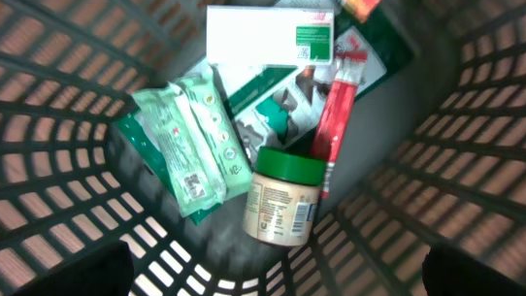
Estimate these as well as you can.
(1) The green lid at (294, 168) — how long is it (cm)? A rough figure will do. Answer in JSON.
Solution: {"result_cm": 6}
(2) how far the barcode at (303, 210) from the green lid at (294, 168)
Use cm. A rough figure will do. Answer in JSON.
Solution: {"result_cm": 4}
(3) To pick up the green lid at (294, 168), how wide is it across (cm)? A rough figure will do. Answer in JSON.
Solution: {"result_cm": 2}
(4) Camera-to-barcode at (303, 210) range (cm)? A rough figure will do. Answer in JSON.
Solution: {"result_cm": 28}
